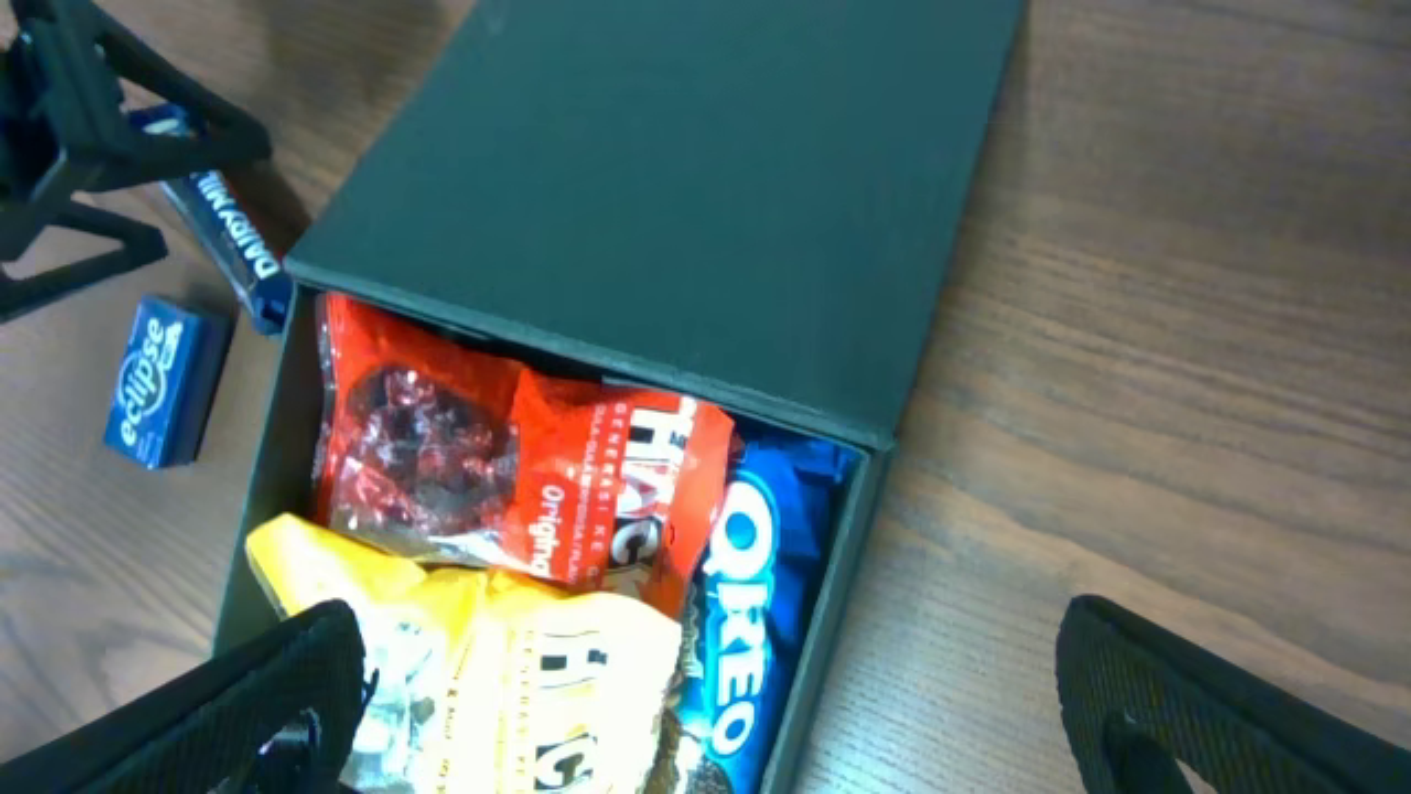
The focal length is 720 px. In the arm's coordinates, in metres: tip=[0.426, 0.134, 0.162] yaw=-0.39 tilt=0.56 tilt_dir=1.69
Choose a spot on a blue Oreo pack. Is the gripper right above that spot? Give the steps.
Blue Oreo pack: pixel (761, 565)
Spot straight below the gripper: (827, 526)
Error right in the picture: about -0.019 m
Error up in the picture: about -0.012 m
Picture right, in the arm's axes = (cos(yaw), sin(yaw)) = (cos(-0.39), sin(-0.39)) = (0.925, -0.380)
Picture up, in the arm's axes = (-sin(yaw), cos(yaw)) = (0.380, 0.925)
Move = error right * picture right + error up * picture up = -0.019 * (0.925, -0.380) + (-0.012) * (0.380, 0.925) = (-0.022, -0.004) m
New position = tip + move = (0.426, 0.134) + (-0.022, -0.004) = (0.404, 0.130) m
Distance to move = sqrt((-0.022)^2 + (-0.004)^2) = 0.022 m
Lined up (within 0.02 m)? 0.022 >= 0.02, so no
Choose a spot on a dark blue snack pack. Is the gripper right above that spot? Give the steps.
Dark blue snack pack: pixel (168, 373)
Spot straight below the gripper: (827, 526)
Error right in the picture: about -0.306 m
Error up in the picture: about 0.055 m
Picture right, in the arm's axes = (cos(yaw), sin(yaw)) = (cos(-0.39), sin(-0.39)) = (0.925, -0.380)
Picture up, in the arm's axes = (-sin(yaw), cos(yaw)) = (0.380, 0.925)
Move = error right * picture right + error up * picture up = -0.306 * (0.925, -0.380) + 0.055 * (0.380, 0.925) = (-0.262, 0.167) m
New position = tip + move = (0.426, 0.134) + (-0.262, 0.167) = (0.164, 0.301) m
Distance to move = sqrt((-0.262)^2 + 0.167^2) = 0.311 m
Lined up (within 0.02 m)? 0.311 >= 0.02, so no
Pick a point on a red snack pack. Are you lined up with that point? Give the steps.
Red snack pack: pixel (508, 466)
Spot straight below the gripper: (827, 526)
Error right in the picture: about -0.102 m
Error up in the picture: about 0.017 m
Picture right, in the arm's axes = (cos(yaw), sin(yaw)) = (cos(-0.39), sin(-0.39)) = (0.925, -0.380)
Picture up, in the arm's axes = (-sin(yaw), cos(yaw)) = (0.380, 0.925)
Move = error right * picture right + error up * picture up = -0.102 * (0.925, -0.380) + 0.017 * (0.380, 0.925) = (-0.088, 0.054) m
New position = tip + move = (0.426, 0.134) + (-0.088, 0.054) = (0.338, 0.188) m
Distance to move = sqrt((-0.088)^2 + 0.054^2) = 0.103 m
Lined up (within 0.02 m)? 0.103 >= 0.02, so no
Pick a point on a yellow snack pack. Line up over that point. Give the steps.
Yellow snack pack: pixel (521, 669)
Spot straight below the gripper: (827, 526)
Error right in the picture: about -0.087 m
Error up in the picture: about -0.042 m
Picture right, in the arm's axes = (cos(yaw), sin(yaw)) = (cos(-0.39), sin(-0.39)) = (0.925, -0.380)
Picture up, in the arm's axes = (-sin(yaw), cos(yaw)) = (0.380, 0.925)
Move = error right * picture right + error up * picture up = -0.087 * (0.925, -0.380) + (-0.042) * (0.380, 0.925) = (-0.096, -0.006) m
New position = tip + move = (0.426, 0.134) + (-0.096, -0.006) = (0.330, 0.128) m
Distance to move = sqrt((-0.096)^2 + (-0.006)^2) = 0.096 m
Lined up already (within 0.02 m)? 0.096 >= 0.02, so no
